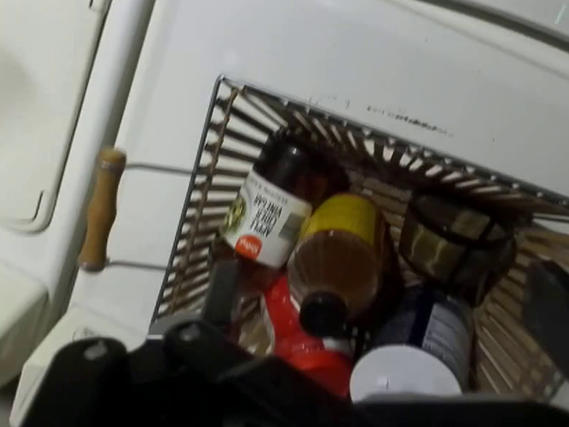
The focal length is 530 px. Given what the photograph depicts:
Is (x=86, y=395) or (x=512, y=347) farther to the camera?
(x=512, y=347)

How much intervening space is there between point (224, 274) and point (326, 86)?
14.61 inches

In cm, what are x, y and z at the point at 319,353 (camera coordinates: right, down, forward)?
(2.8, 11.1, 41.6)

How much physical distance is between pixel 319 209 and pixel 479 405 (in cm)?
34.5

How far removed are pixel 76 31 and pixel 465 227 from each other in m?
0.403

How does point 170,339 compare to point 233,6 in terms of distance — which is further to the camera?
point 233,6

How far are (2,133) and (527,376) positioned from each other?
565 mm

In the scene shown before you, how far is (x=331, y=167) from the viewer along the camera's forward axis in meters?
0.489

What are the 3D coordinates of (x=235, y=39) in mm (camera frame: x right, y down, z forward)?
(-46, -163, 498)

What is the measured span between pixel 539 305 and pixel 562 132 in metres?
0.370

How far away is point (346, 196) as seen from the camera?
1.490ft

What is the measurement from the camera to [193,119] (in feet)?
1.727

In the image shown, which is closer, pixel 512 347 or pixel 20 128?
pixel 512 347

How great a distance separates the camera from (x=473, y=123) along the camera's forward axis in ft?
1.561

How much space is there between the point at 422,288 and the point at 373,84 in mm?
191

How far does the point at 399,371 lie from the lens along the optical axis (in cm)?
38.8

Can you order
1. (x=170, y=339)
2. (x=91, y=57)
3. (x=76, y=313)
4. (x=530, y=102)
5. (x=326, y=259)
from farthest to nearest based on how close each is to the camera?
(x=76, y=313), (x=91, y=57), (x=530, y=102), (x=326, y=259), (x=170, y=339)

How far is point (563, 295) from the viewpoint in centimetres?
13.8

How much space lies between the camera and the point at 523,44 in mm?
464

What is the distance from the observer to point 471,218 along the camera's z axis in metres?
0.443

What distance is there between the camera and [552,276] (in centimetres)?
14.6

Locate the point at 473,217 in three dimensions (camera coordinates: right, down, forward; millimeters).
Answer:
(158, 4, 444)

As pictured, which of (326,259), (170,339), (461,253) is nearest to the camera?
(170,339)
